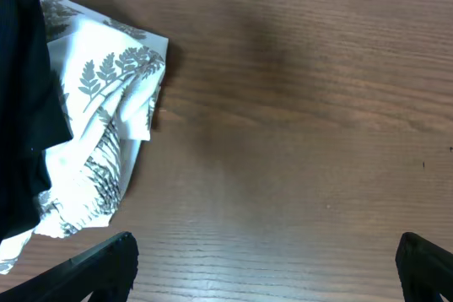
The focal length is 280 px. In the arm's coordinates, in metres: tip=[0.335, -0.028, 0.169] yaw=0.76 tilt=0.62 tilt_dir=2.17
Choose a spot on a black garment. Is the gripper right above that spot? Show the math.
Black garment: at (29, 126)
Where the gripper would land: (241, 212)
Offset right in the picture ≈ -0.132 m
Offset up in the picture ≈ 0.056 m
Picture right, in the arm's axes = (cos(yaw), sin(yaw)) = (cos(0.76), sin(0.76)) = (0.725, 0.689)
Picture up, in the arm's axes = (-sin(yaw), cos(yaw)) = (-0.689, 0.725)
Move = offset right × picture right + offset up × picture up = -0.132 × (0.725, 0.689) + 0.056 × (-0.689, 0.725) = (-0.134, -0.050) m
Goal = tip + move = (0.335, -0.028) + (-0.134, -0.050) = (0.201, -0.078) m
Distance to move = √((-0.134)² + (-0.050)²) = 0.143 m
Lined up (within 0.02 m)? 0.143 ≥ 0.02, so no
